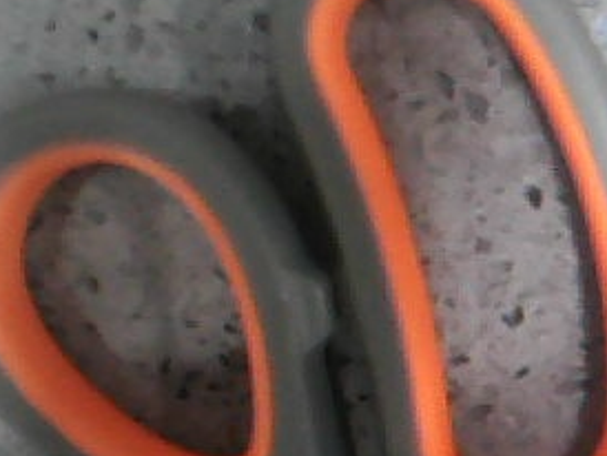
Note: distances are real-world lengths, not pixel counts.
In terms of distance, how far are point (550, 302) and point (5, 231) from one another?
6.3 centimetres

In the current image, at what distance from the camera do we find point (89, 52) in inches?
5.10

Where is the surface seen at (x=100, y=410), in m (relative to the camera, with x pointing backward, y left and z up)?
(-0.132, 0.024, -0.022)

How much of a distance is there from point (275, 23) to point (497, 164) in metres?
0.029

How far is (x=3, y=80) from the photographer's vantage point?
13.2cm

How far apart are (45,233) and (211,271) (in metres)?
0.021

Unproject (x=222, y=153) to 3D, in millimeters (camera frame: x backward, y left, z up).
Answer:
(-122, 9, 8)

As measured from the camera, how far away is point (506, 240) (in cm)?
12.2

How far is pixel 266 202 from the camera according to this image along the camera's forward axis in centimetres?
12.1

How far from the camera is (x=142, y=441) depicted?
131mm

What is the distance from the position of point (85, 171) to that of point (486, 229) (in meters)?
0.047

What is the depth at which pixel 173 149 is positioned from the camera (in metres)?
0.121

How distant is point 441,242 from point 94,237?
0.041 m

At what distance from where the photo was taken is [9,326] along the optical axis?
0.431 feet

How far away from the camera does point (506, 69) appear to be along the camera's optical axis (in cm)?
11.9

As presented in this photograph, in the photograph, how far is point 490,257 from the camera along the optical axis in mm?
122

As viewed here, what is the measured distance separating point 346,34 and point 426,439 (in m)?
0.046

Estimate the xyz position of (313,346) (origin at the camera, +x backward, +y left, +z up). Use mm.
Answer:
(-120, -1, -13)
